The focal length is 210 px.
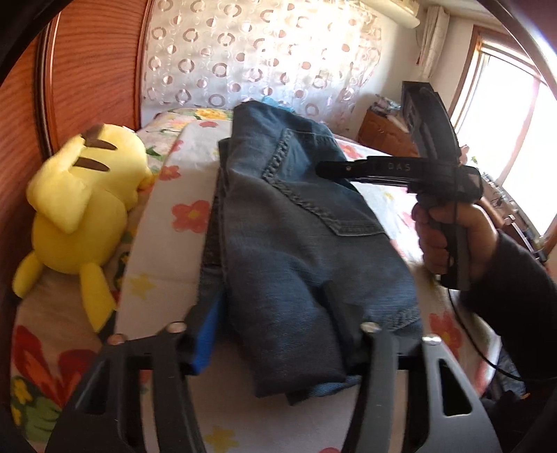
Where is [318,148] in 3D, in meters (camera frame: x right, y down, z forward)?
(0.047, -0.088, 0.205)

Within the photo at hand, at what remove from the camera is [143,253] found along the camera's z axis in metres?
0.148

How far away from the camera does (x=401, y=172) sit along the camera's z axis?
0.146 m

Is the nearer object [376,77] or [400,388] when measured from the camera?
[400,388]

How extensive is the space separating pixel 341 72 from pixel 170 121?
5.842 ft

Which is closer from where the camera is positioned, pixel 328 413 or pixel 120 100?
pixel 328 413

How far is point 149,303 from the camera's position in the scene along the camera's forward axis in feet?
0.407

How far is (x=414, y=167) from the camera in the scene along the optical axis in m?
0.139

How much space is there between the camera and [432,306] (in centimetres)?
17.3

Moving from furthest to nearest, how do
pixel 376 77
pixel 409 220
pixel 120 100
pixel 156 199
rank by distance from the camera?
pixel 376 77, pixel 120 100, pixel 409 220, pixel 156 199

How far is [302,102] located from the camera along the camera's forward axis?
1.909 meters

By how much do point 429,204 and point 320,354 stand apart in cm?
16.6

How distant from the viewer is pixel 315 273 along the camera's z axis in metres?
0.122

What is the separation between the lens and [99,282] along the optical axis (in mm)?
293

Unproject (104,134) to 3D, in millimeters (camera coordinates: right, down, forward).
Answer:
(-402, -237, 354)

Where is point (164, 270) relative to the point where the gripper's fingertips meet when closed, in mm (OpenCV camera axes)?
(-80, -7, 14)

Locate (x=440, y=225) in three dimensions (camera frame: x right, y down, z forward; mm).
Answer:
(157, -8, 158)

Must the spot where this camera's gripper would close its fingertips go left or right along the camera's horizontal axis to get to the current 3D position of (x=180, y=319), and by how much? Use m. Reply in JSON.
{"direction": "left", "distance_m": 0.060}

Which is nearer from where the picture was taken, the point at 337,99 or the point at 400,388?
the point at 400,388

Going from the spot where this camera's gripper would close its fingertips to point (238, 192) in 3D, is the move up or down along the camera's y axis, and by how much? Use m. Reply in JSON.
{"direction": "up", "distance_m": 0.065}

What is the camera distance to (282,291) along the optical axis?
0.106 m

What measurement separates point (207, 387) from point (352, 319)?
0.298ft

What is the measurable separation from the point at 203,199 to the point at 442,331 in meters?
0.282

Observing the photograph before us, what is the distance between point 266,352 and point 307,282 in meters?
0.046

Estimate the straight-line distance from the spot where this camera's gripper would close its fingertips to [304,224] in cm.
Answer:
4.7

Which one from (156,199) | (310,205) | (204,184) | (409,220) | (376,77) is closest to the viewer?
(310,205)

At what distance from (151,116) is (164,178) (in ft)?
7.190
